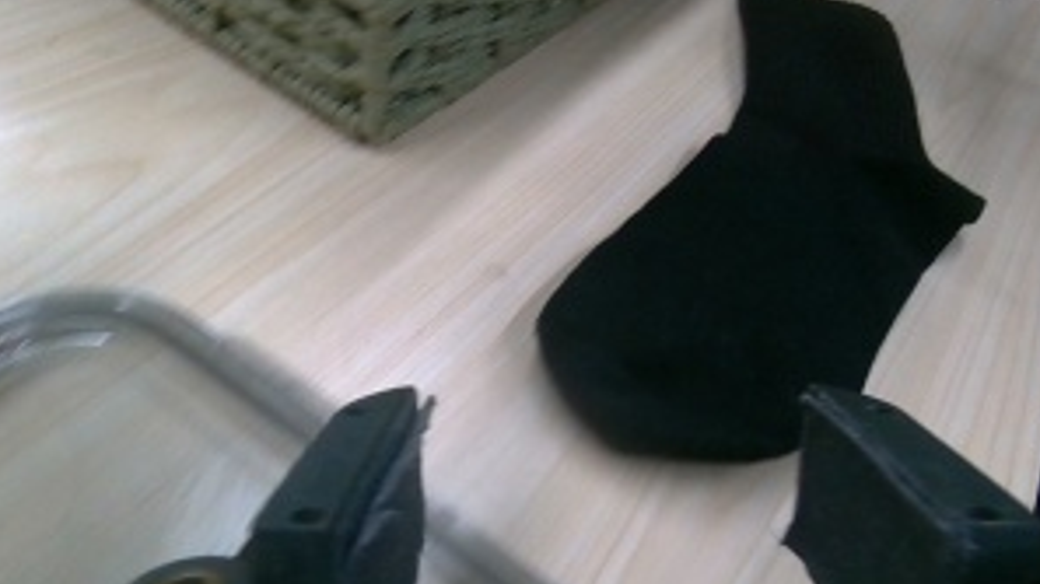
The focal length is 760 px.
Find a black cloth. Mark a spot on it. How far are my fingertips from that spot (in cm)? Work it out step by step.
Where the fingertips would meet: at (605, 445), depth ≈ 11.4 cm
Black cloth: at (726, 305), depth ≈ 20.1 cm
Forward = object depth − fingertip depth = 20.1 − 11.4 = 8.7 cm
Right of the fingertips ≈ 4.0 cm
Down from the fingertips ≈ -3.1 cm
Distance = √(forward² + right² + down²) = √(8.7² + 4.0² + (-3.1)²) = 10.1 cm
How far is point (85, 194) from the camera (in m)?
0.181
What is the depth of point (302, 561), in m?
0.068
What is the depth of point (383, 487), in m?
0.082
